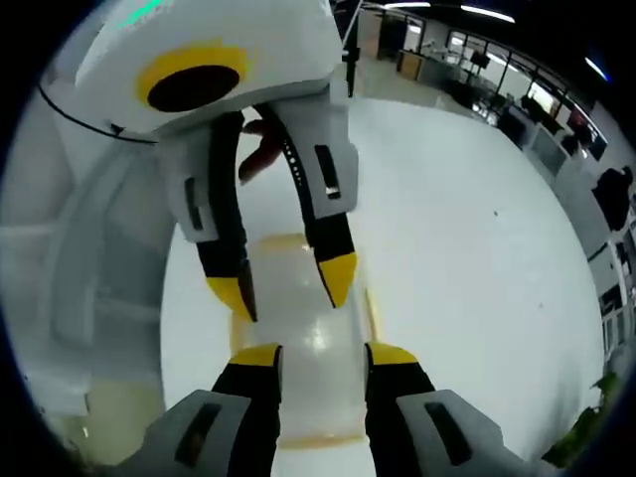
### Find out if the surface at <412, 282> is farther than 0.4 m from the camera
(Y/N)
N.

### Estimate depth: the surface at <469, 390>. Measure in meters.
Approx. 0.167 m.

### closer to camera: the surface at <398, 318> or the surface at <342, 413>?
The surface at <342, 413>.

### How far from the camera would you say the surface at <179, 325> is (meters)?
Approx. 0.205 m.

